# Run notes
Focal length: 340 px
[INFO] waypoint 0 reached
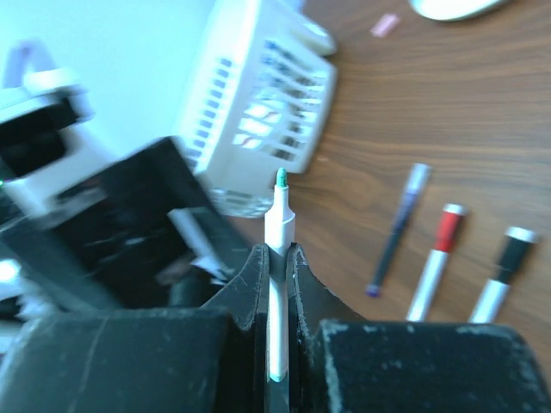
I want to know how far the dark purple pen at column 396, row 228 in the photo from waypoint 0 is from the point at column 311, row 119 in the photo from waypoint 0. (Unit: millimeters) 232 millimetres
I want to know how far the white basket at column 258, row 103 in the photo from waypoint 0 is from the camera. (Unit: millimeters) 445 millimetres
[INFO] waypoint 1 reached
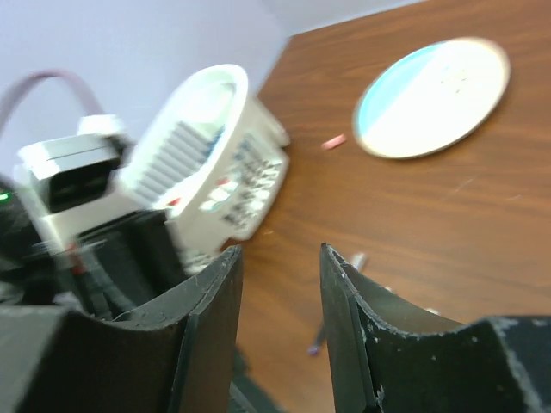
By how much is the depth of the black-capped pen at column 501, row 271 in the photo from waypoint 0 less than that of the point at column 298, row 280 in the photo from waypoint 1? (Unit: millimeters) 255 millimetres
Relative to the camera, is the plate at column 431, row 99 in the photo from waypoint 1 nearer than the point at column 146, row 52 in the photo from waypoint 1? Yes
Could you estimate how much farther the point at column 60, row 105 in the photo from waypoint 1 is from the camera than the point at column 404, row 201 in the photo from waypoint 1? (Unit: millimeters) 201 millimetres
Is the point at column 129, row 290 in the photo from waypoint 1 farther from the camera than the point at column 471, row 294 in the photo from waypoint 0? No
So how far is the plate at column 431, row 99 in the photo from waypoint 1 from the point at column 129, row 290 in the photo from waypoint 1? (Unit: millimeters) 463 millimetres
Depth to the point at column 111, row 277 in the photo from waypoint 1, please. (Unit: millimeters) 201 millimetres
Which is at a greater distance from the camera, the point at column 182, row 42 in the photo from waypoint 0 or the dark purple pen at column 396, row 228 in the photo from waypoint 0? The point at column 182, row 42 in the photo from waypoint 0
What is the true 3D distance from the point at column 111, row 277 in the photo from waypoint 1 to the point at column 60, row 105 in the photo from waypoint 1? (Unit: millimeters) 598 millimetres
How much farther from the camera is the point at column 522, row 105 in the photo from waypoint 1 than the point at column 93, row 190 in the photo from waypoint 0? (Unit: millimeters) 188 millimetres
